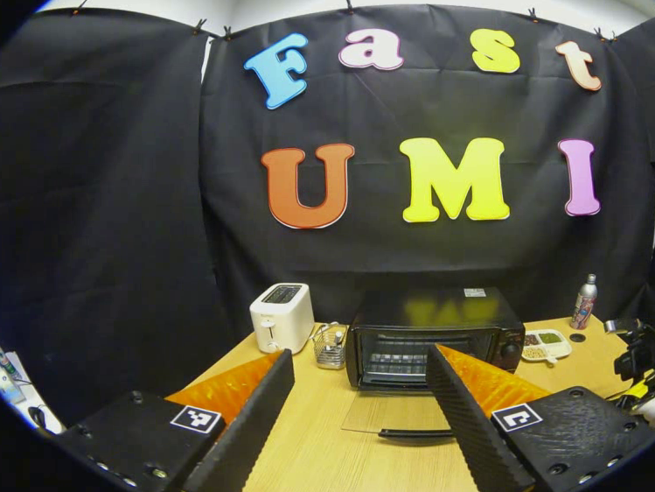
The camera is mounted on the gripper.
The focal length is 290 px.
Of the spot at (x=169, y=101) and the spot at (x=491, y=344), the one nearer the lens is the spot at (x=491, y=344).
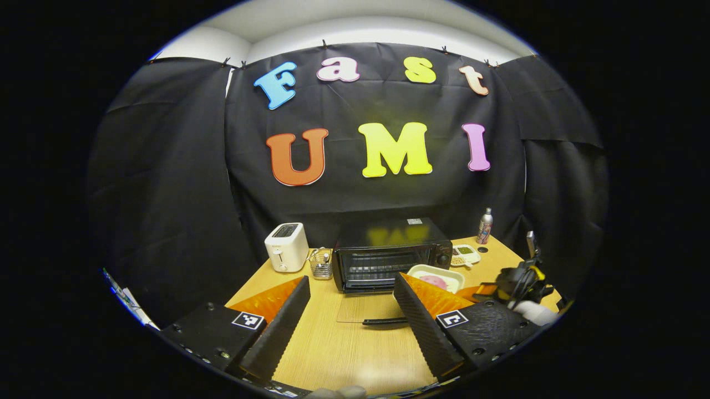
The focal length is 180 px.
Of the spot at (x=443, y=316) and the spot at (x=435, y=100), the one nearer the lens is the spot at (x=443, y=316).
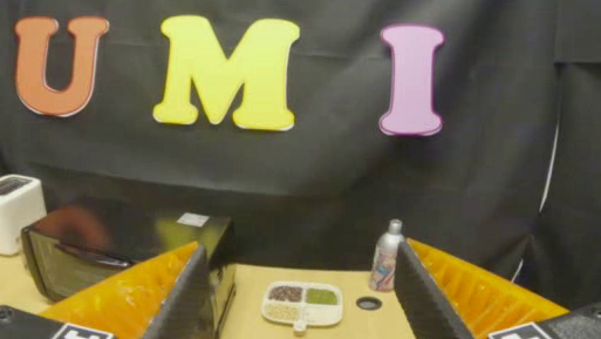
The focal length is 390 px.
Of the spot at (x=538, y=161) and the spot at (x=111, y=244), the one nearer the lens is the spot at (x=111, y=244).
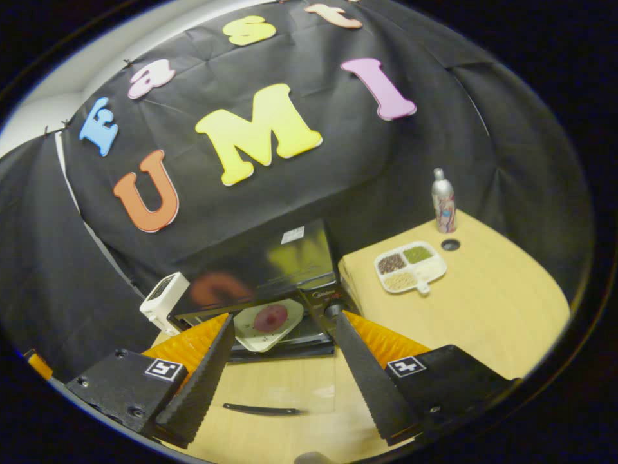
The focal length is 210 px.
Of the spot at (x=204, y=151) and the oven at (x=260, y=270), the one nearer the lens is the oven at (x=260, y=270).
